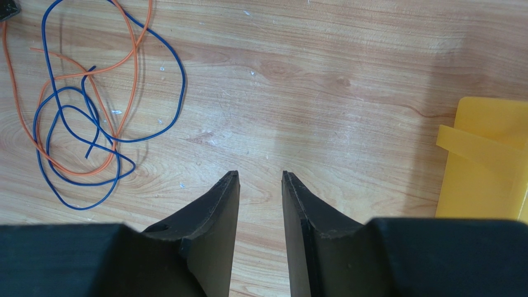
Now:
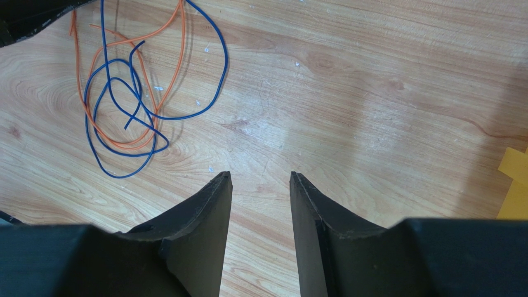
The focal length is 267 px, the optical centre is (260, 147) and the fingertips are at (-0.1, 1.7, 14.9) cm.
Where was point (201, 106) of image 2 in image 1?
[164, 124]
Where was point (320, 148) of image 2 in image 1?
[285, 149]
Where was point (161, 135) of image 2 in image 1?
[126, 158]
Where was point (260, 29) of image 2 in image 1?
[212, 43]
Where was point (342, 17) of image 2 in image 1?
[287, 27]
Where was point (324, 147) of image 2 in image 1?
[288, 147]
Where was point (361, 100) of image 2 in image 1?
[315, 99]
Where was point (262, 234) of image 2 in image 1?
[241, 240]
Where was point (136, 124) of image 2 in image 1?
[97, 151]
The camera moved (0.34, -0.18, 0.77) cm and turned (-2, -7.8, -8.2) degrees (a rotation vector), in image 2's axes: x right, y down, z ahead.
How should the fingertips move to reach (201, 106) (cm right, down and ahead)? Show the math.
In image 1: (164, 124)
Lens distortion: small
Corrected for the turn = (164, 124) rotated by (2, 7.8, 8.2) degrees = (208, 105)
Shift in x = 208 - 201 = 7 px, too small to triangulate
Depth by eye ≈ 20.9 cm
Right of the camera = (x - centre x) * depth / focal length = (201 - 260) * 20.9 / 267 = -4.6 cm
Down from the camera = (y - centre y) * depth / focal length = (106 - 147) * 20.9 / 267 = -3.2 cm
From the fingertips = (right, down, depth) - fingertips = (-4.6, -3.2, 20.9) - (-0.1, 1.7, 14.9) = (-4.5, -4.9, 6.0) cm
Would closing now pinch that exact spot? no
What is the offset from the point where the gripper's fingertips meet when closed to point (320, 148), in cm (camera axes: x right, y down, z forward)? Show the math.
In image 1: (285, 149)
Lens distortion: small
Corrected for the turn = (285, 149) rotated by (2, 7.8, 8.2) degrees = (322, 146)
Shift in x = 322 - 320 = 2 px, too small to triangulate
Depth by eye ≈ 18.8 cm
Right of the camera = (x - centre x) * depth / focal length = (320 - 260) * 18.8 / 267 = 4.2 cm
Down from the camera = (y - centre y) * depth / focal length = (148 - 147) * 18.8 / 267 = 0.1 cm
From the fingertips = (right, down, depth) - fingertips = (4.2, 0.1, 18.8) - (-0.1, 1.7, 14.9) = (4.3, -1.6, 3.9) cm
Would closing now pinch that exact spot? no
